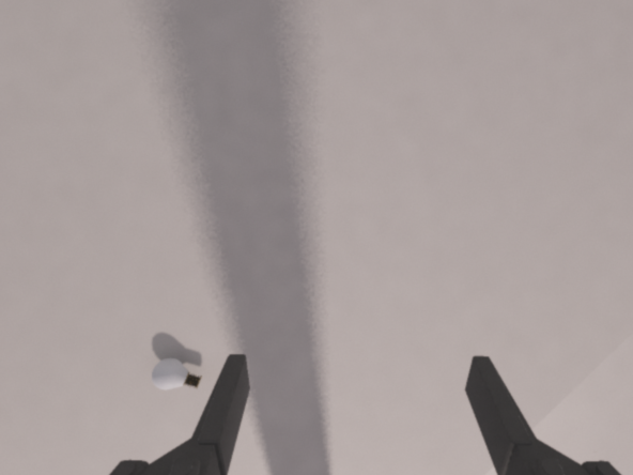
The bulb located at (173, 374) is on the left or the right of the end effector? Left, no doubt.
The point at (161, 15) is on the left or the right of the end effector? Left, no doubt.
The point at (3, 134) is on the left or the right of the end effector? Left, no doubt.
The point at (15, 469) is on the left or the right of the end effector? Left, no doubt.
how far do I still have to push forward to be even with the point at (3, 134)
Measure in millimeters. About 133 millimeters along the axis.
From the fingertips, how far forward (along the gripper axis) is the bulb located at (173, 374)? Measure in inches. Approximately 4 inches.
